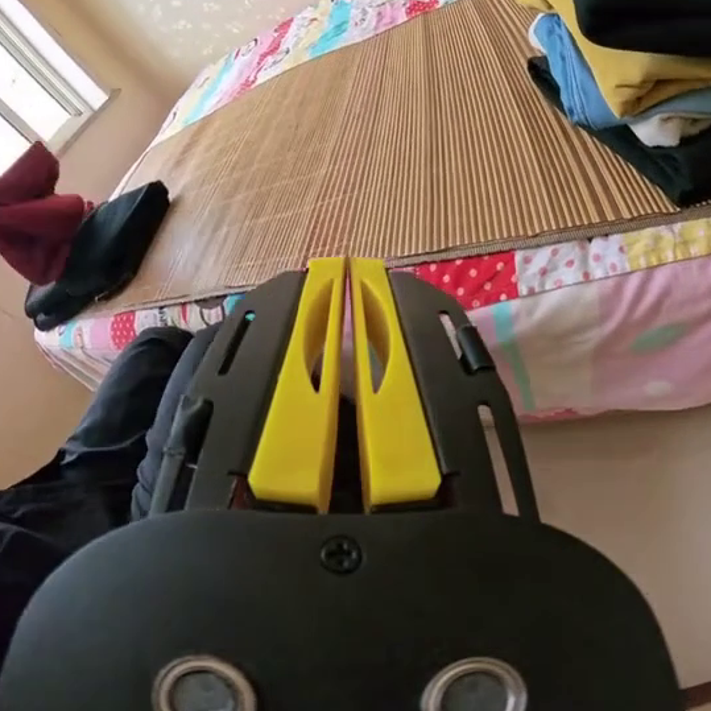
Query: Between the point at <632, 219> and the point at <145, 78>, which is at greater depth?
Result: The point at <145, 78>.
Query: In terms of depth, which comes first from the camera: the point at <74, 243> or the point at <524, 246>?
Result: The point at <524, 246>.
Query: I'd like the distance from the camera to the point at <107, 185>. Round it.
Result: Approximately 68 inches.
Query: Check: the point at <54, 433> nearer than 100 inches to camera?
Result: Yes.
